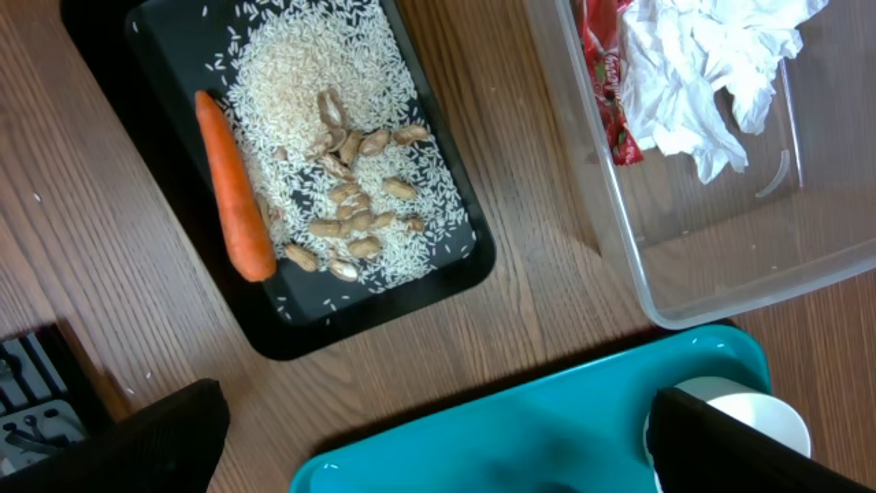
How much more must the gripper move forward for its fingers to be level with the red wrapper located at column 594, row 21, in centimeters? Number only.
23.6
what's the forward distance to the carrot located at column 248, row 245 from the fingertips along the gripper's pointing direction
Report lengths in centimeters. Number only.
20.7
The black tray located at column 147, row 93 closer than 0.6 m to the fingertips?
yes
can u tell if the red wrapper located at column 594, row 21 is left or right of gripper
right
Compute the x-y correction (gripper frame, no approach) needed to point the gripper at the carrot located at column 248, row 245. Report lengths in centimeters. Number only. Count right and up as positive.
(-13.4, -6.3)
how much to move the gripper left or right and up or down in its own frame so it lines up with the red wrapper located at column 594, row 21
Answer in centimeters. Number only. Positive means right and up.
(9.5, 7.8)
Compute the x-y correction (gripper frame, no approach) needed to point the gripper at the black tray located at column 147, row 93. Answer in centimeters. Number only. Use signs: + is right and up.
(-19.9, 3.5)
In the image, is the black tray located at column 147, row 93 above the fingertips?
yes
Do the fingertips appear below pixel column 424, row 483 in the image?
no
